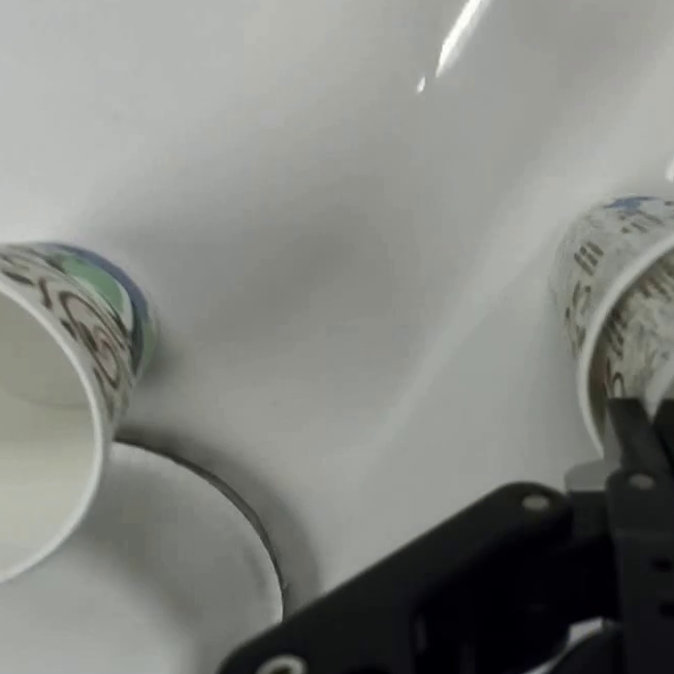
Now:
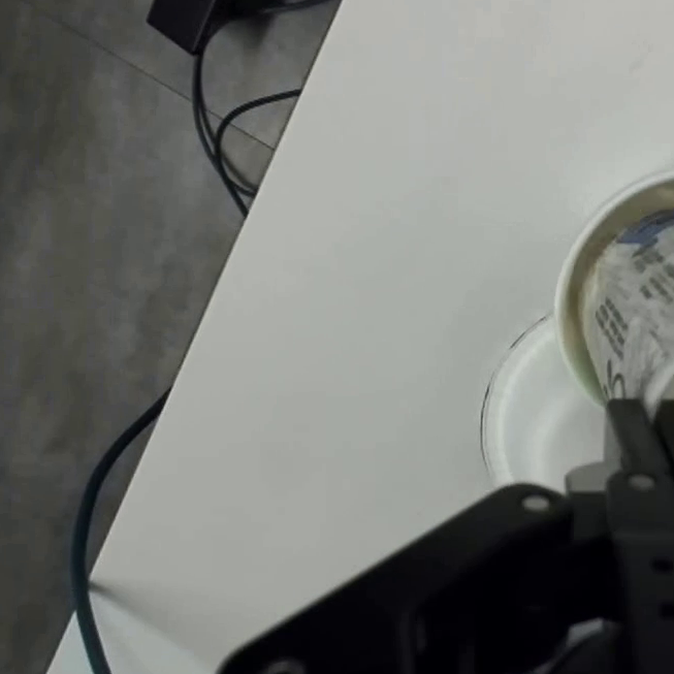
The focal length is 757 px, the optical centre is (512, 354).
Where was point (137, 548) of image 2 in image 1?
out of view
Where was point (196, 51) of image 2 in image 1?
out of view
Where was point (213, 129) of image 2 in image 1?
out of view
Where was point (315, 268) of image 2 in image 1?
out of view
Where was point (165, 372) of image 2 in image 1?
out of view
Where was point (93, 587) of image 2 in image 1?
out of view
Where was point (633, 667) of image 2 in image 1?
on the gripper
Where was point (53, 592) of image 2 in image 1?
out of view
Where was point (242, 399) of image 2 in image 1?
out of view
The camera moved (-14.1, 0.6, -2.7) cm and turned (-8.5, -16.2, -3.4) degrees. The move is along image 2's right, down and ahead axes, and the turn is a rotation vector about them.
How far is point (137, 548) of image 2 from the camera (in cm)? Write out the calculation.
Same point in image 1: out of view, so can't triangulate
Depth ~ 45.7 cm
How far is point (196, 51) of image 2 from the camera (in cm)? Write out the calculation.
Same point in image 1: out of view, so can't triangulate
Depth ~ 109.8 cm
